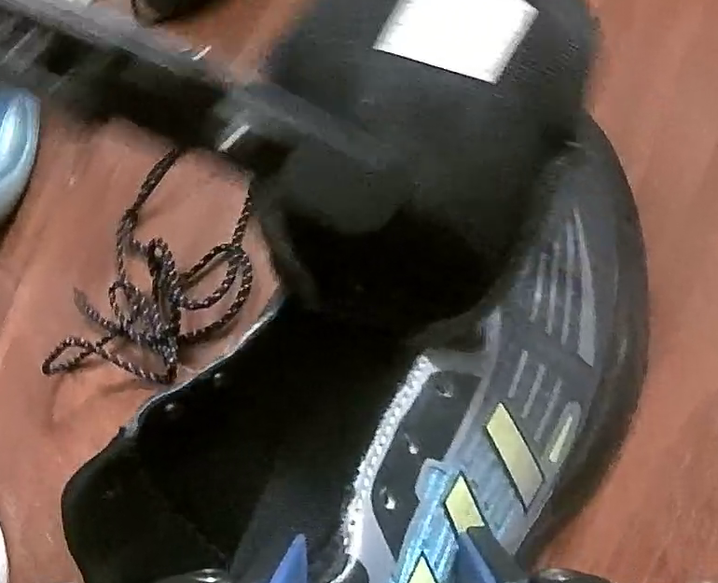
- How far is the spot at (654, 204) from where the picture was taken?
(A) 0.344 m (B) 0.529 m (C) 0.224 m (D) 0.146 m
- (C) 0.224 m
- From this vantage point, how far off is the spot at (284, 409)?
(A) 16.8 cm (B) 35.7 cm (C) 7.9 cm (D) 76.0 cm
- (A) 16.8 cm
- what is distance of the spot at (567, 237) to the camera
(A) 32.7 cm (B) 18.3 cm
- (B) 18.3 cm
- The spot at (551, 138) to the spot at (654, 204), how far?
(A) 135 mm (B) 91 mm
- (B) 91 mm
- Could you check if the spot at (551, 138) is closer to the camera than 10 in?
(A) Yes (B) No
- (A) Yes
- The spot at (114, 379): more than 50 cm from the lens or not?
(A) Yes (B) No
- (B) No
